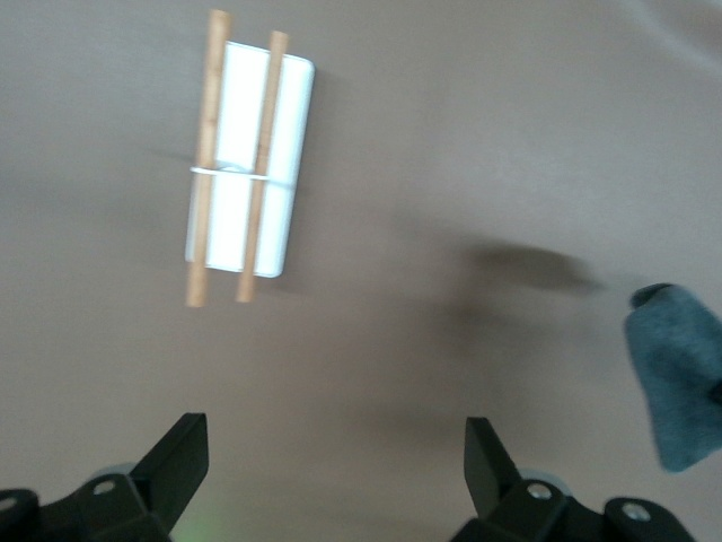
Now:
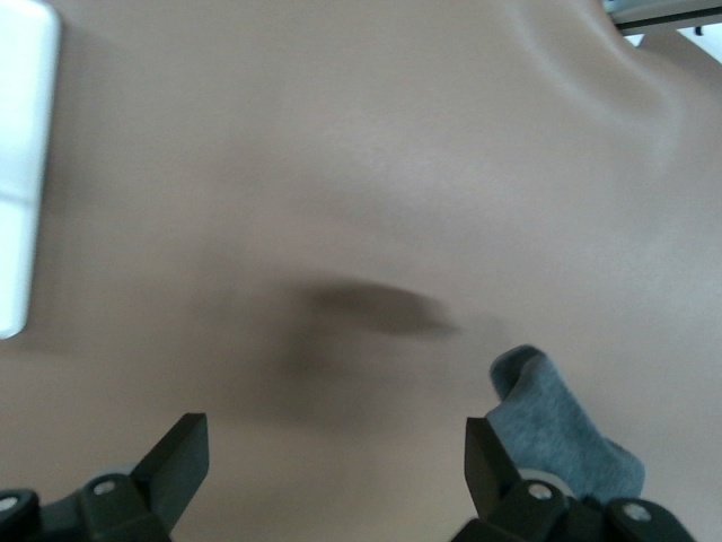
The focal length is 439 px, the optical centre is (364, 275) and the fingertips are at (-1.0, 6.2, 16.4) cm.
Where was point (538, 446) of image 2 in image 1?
[673, 338]
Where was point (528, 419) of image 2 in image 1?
[663, 318]
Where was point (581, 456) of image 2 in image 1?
[716, 350]
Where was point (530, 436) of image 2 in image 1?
[666, 330]
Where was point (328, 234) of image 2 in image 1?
[485, 202]
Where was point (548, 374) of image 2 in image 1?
[683, 294]
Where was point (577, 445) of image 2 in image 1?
[712, 342]
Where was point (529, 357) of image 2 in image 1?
[664, 287]
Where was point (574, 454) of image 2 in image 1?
[710, 348]
